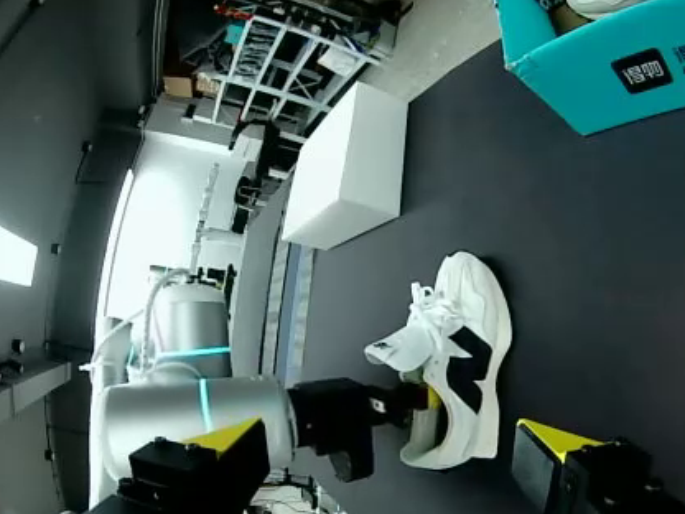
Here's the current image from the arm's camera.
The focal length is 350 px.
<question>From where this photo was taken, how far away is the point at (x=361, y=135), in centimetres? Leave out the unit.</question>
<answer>68.9</answer>
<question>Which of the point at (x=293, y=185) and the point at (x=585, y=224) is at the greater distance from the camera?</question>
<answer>point at (x=293, y=185)</answer>
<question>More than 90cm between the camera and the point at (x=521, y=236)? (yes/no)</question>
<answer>no</answer>
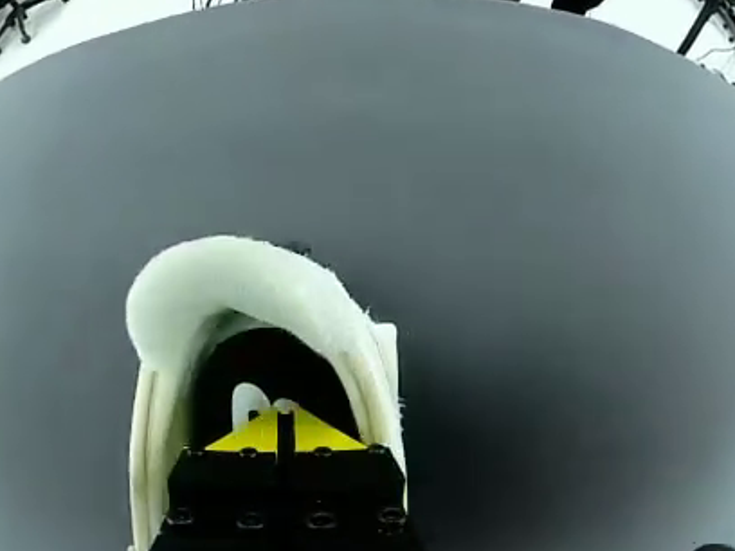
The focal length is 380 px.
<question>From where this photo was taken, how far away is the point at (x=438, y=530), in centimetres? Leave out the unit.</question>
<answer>15.6</answer>
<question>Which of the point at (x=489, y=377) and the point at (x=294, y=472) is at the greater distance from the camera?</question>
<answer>point at (x=489, y=377)</answer>
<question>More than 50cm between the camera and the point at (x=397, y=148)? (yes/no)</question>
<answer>no</answer>
